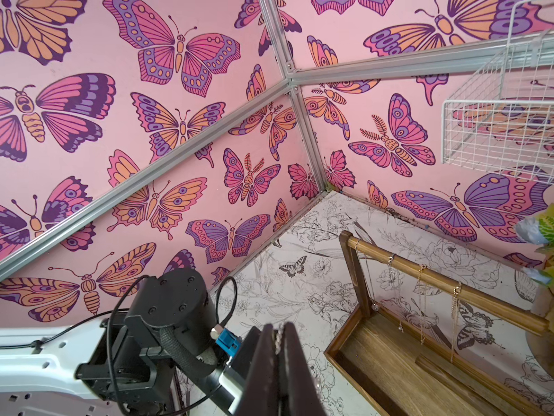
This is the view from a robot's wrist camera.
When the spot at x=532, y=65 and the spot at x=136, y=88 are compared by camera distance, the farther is the spot at x=136, y=88.
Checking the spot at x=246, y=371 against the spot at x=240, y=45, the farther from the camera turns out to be the spot at x=240, y=45.
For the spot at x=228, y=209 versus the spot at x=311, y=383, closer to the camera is the spot at x=311, y=383.
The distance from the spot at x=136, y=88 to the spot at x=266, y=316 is 24.1 inches.
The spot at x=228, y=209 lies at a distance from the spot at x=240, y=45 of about 17.4 inches.
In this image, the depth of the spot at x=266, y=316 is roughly 24.6 inches.
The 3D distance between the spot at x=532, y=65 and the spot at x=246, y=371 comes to 19.0 inches.
